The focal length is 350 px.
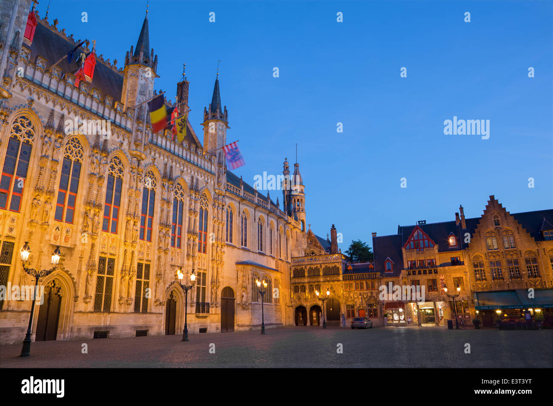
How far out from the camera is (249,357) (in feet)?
40.8

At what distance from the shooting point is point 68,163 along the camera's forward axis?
81.8ft

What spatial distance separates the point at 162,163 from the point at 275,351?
22.8m

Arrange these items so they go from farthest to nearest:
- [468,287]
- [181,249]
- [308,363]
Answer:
[468,287] → [181,249] → [308,363]

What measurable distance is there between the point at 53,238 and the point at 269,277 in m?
27.1

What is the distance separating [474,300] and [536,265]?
8056 millimetres

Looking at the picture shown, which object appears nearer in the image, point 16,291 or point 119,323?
point 16,291

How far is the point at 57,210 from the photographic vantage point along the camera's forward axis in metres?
23.6

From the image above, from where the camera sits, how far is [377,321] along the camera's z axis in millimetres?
46562

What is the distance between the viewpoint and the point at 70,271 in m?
23.5

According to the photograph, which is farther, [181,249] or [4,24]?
[181,249]

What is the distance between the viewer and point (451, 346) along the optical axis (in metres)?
15.3

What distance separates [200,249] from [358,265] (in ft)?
87.6

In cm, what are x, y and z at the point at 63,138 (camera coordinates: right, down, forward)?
(-1496, -453, 2452)

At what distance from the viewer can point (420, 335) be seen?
77.7 feet

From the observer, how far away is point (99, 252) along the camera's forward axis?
25.6m

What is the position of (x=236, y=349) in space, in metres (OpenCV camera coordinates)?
(-1.80, 6.66, 15.80)

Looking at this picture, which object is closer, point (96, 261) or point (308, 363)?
point (308, 363)

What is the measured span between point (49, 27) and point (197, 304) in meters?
27.3

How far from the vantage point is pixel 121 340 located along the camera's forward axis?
75.9ft

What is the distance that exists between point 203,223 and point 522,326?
3093cm

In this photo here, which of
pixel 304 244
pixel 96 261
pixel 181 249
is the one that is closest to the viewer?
pixel 96 261

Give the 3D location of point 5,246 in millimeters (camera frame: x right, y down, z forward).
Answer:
(-15941, 2542, 20547)
